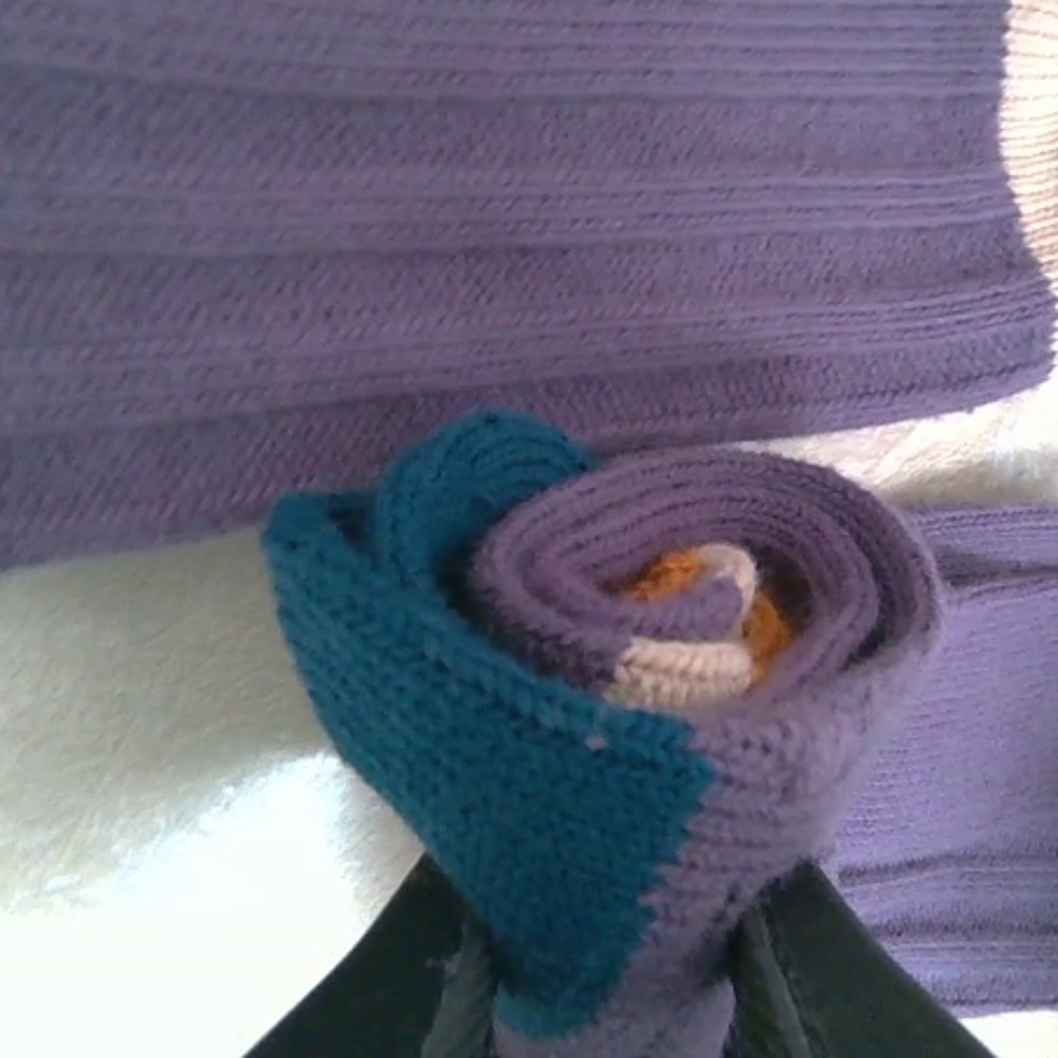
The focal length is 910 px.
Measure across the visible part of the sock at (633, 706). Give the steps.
Physical size ≈ 5.2 cm
Opposite edges: (412, 825), (925, 551)
Size in pixels = √((925 - 412)² + (825 - 551)²) = 582 px
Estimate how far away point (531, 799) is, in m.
0.06
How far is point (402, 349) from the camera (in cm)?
8.3
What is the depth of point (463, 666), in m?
0.06
